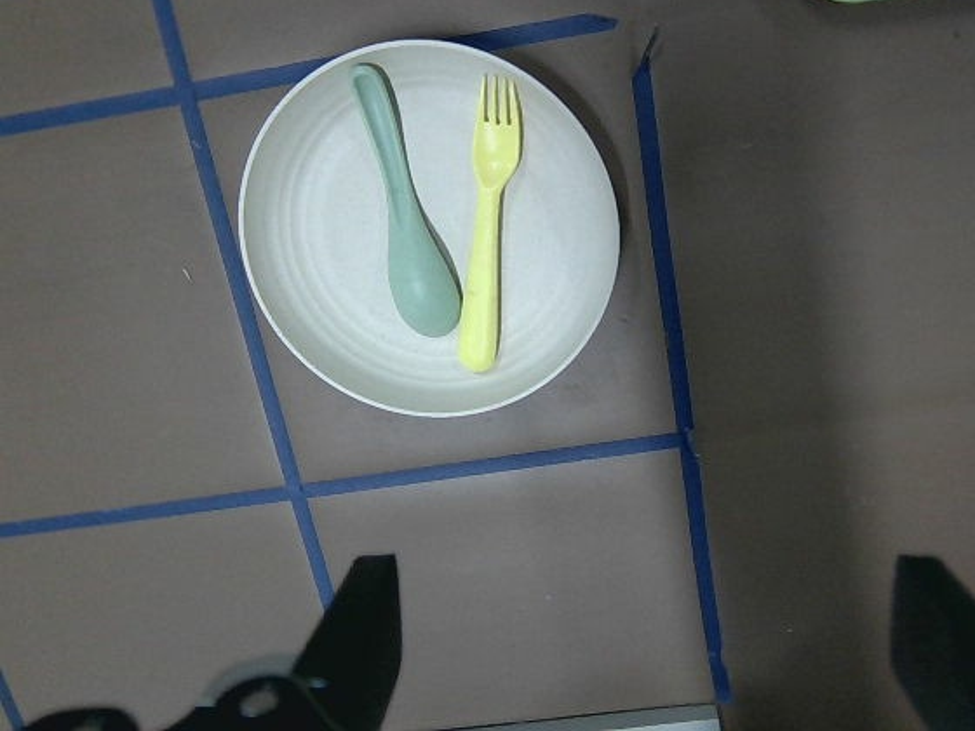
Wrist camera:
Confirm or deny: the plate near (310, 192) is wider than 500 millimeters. no
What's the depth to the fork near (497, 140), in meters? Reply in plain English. The camera is separated from the fork near (497, 140) by 0.421 meters.
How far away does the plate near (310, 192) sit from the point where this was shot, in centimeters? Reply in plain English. The plate near (310, 192) has a depth from the camera of 43.9 centimeters.
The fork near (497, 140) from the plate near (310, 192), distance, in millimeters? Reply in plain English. The fork near (497, 140) and the plate near (310, 192) sit about 107 millimeters from each other.
